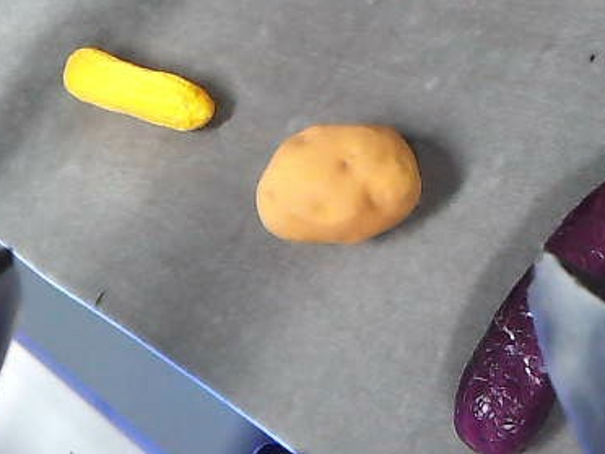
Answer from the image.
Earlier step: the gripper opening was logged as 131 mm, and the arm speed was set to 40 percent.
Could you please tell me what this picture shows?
It shows several items that look like produce lying on a grey surface, with parts of a gripper visible at the edges.
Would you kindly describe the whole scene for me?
A grey surface holds a long yellow item, a rounded tan potato and a shiny dark purple item that looks like an eggplant. Parts of the gripper show at the left and right edges, with one finger in front of the purple item. At the lower left, past the blue-tinted edge of the surface, there are bluish-grey and white areas.
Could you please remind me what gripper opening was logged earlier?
131 mm
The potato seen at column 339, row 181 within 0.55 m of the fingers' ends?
Yes.
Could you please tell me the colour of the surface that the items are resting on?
Grey
